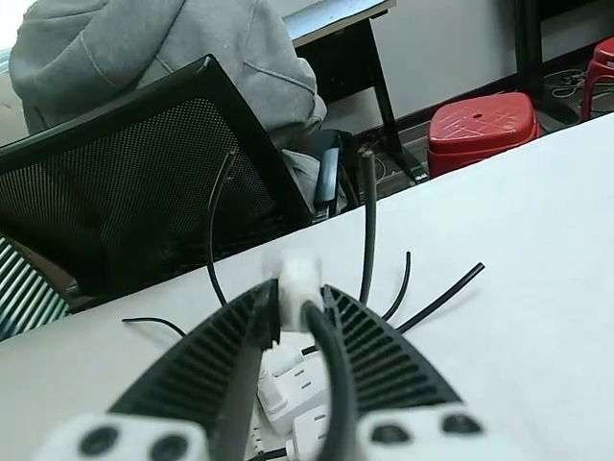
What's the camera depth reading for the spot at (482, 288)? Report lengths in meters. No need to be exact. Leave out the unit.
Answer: 0.32
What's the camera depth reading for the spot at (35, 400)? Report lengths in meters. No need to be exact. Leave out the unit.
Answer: 0.41
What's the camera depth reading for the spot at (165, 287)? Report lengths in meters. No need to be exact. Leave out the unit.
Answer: 0.47
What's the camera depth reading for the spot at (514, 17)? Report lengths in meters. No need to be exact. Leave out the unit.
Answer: 1.45
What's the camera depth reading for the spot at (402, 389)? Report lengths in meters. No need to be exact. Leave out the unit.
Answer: 0.09
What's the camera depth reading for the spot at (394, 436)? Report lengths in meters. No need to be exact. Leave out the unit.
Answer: 0.07
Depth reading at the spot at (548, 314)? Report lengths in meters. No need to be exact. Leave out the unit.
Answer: 0.28
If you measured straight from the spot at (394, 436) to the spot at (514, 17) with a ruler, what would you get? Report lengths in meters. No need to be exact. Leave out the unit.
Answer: 1.70
